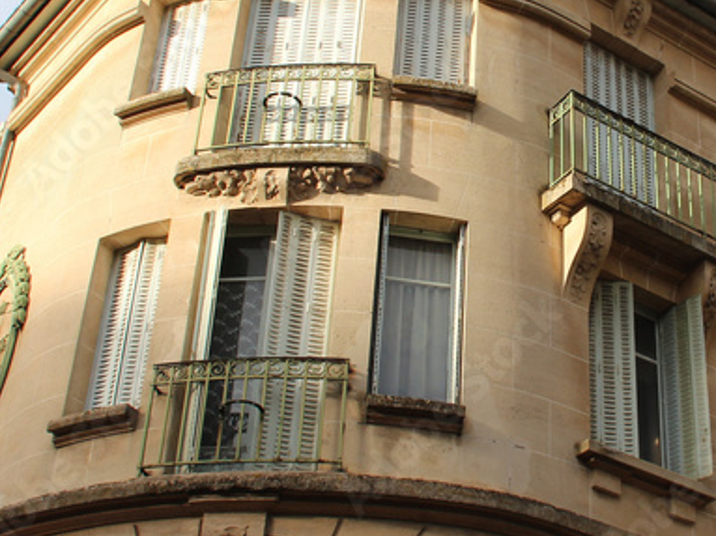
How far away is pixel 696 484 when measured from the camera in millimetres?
12799

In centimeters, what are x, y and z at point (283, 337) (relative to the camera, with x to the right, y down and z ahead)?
(-62, 58, 1255)

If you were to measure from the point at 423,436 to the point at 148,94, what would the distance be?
4828 mm

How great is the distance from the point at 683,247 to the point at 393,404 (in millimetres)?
3625

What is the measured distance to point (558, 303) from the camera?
13.0 meters

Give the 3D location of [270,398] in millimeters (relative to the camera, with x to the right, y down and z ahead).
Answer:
(-696, 1051, 12097)

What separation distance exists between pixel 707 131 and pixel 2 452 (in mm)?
8026

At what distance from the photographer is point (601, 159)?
13.9 meters

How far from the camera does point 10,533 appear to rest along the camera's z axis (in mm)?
12219

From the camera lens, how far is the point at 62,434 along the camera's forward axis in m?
12.6

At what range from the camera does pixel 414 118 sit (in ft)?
44.5

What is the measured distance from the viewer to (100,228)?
13.9 m

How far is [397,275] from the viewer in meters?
13.0

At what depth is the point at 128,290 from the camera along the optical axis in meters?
13.5

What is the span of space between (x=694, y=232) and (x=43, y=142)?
7.00 metres

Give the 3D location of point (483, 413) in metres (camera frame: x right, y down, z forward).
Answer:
(1.04, 1.20, 12.11)

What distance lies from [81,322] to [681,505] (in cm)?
553

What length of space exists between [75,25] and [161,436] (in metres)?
6.12
